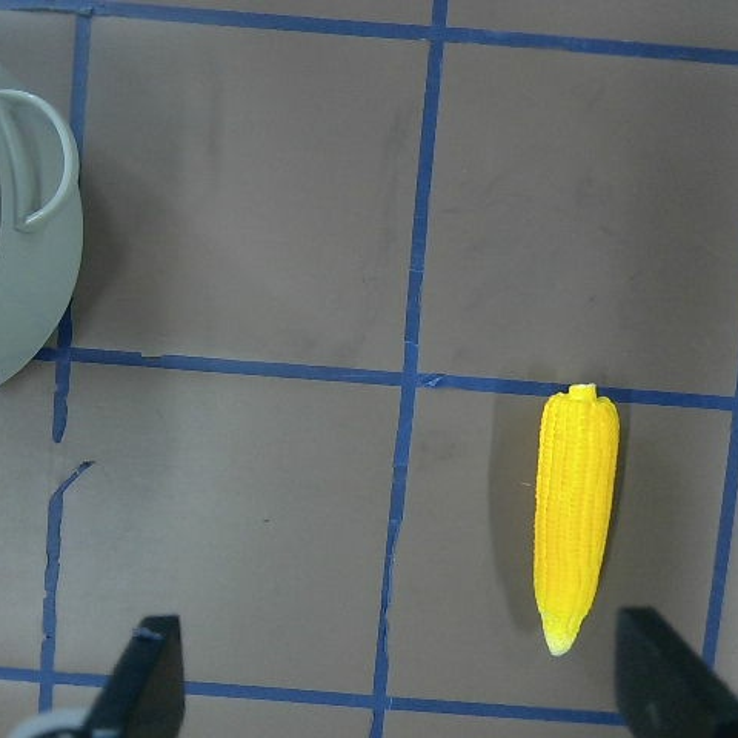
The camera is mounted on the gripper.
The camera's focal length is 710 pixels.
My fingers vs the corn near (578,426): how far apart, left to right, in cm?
From here, 13.7 centimeters right.

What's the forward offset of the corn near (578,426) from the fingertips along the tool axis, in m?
Approx. 0.299 meters.

